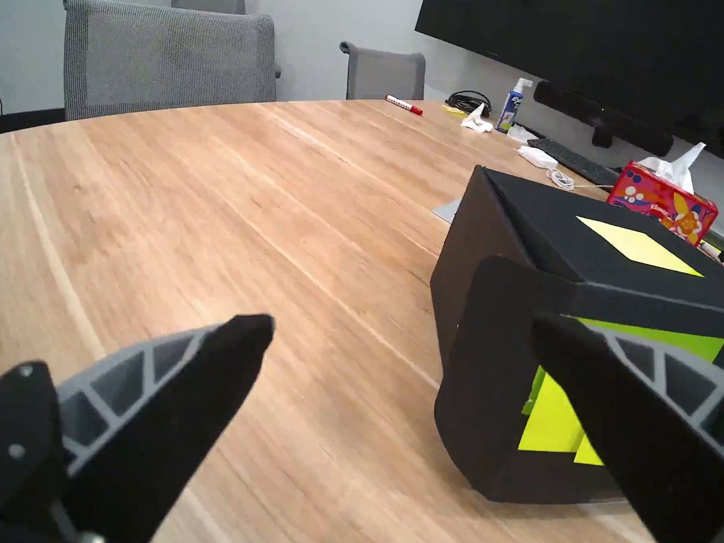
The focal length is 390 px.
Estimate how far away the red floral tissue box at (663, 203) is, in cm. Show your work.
Real size ≈ 22.9 cm
Opposite edges: (617, 180), (709, 227)
Size in the image = sqrt((709 - 617)^2 + (227 - 180)^2) = 103 px
Depth = focal length * real size / size in the image = 390 * 22.9 / 103 = 86.7 cm
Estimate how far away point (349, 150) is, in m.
0.753
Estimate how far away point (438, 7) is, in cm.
144.8
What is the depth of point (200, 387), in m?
0.075
